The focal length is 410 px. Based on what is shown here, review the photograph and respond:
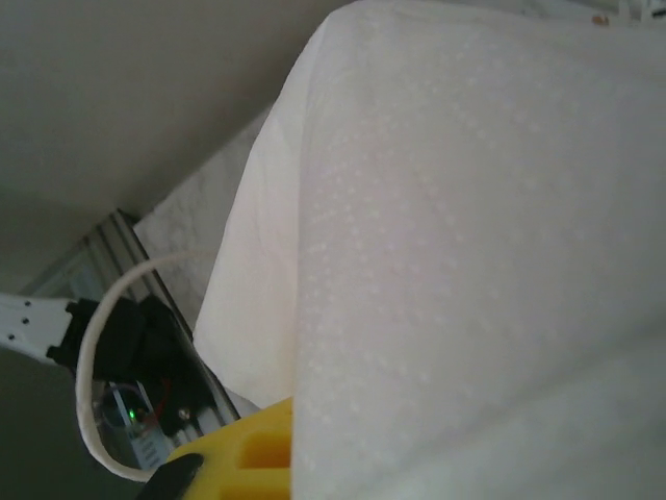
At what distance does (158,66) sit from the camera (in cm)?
61.3

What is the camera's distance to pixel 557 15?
1.891 ft

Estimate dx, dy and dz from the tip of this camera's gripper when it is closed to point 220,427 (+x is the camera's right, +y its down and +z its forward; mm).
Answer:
(-132, 168, 384)

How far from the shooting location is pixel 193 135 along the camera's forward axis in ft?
2.350

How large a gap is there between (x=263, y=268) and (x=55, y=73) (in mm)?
620

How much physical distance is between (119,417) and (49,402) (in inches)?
5.48

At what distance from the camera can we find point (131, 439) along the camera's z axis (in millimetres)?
514

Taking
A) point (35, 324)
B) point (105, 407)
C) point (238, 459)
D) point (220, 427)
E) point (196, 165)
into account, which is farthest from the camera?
point (196, 165)

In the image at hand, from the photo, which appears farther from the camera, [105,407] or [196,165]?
[196,165]

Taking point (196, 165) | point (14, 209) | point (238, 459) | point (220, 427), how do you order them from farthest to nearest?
1. point (196, 165)
2. point (14, 209)
3. point (220, 427)
4. point (238, 459)

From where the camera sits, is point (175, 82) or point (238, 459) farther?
point (175, 82)

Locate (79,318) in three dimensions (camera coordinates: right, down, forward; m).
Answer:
(-0.261, 0.067, 0.419)

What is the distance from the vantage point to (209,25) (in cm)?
62.2

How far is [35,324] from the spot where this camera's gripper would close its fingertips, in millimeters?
429

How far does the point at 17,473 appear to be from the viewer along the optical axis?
0.554 metres

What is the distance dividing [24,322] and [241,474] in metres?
0.455

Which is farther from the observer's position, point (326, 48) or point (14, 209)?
point (14, 209)

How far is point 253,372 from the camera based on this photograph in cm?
9.9

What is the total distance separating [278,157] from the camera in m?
0.090

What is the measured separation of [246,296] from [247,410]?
42.3 cm

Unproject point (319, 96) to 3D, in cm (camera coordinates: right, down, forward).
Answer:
(-0.3, -3.1, 8.2)

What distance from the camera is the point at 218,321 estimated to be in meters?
0.104

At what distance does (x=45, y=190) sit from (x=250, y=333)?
0.685 m

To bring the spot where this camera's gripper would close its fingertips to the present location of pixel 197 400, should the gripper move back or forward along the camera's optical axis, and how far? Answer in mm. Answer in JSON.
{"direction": "forward", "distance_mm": 403}

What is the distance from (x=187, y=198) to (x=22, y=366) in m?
0.366

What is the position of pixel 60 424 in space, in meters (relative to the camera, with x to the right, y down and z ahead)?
(-0.378, 0.238, 0.565)

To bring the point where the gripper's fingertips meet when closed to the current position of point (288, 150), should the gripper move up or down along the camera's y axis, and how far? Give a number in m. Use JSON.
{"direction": "up", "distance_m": 0.057}
